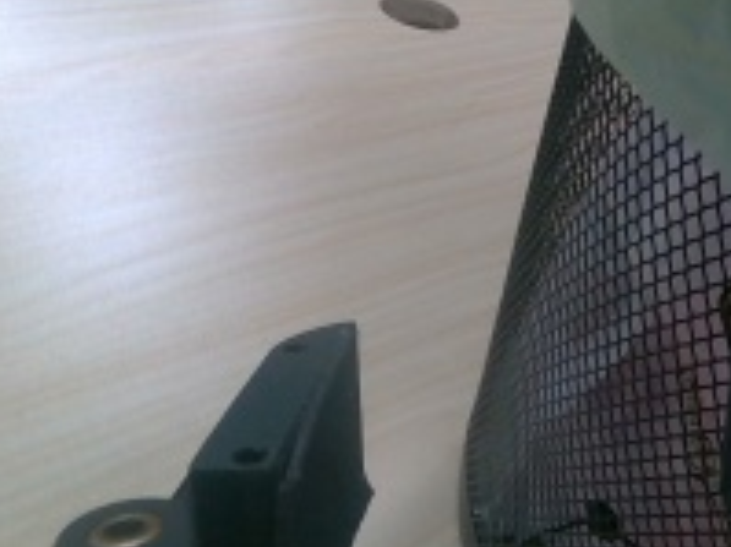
- what depth is pixel (490, 211) at
Measure in cm.
= 34.4
- How far is pixel (20, 427) away from pixel (501, 60), in cm?
= 33.7
- Checking: how far is pixel (501, 60) from my camera right now, in cm?
= 46.5
- in the picture how much farther away pixel (453, 16) is than pixel (339, 189)
Measure in cm.
= 16.4
- What is the distance between the camera and pixel (629, 181), in cm?
= 13.2
- How far is pixel (20, 427) beyond pixel (578, 541) as seen from the camera, in cm?
= 6.6
